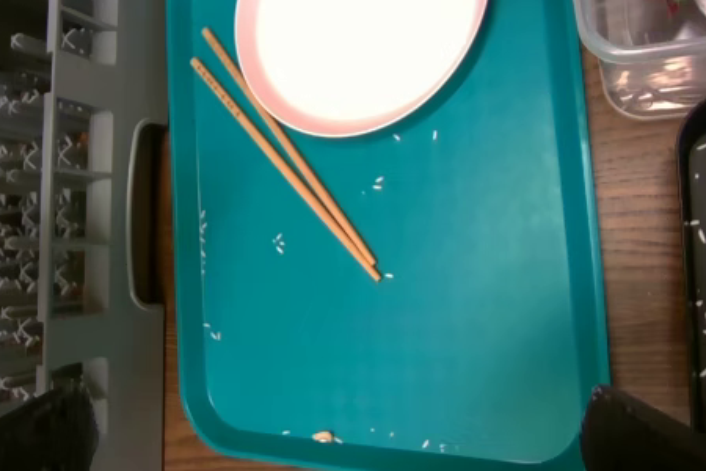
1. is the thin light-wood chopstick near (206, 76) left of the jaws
yes
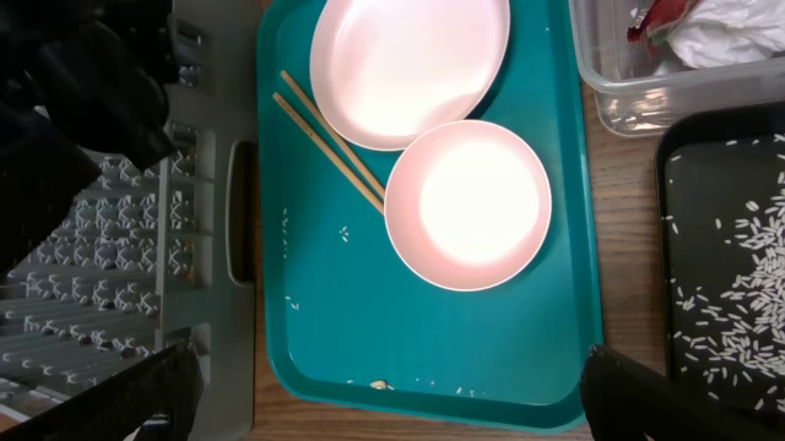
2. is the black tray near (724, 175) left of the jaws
no
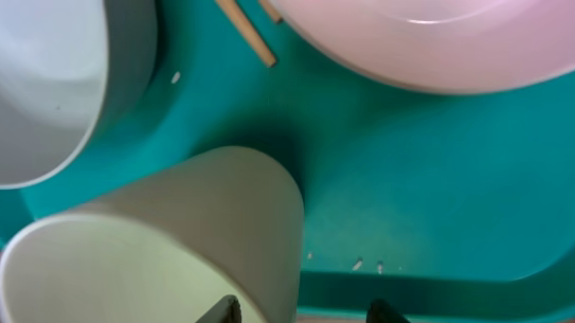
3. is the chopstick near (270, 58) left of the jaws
yes
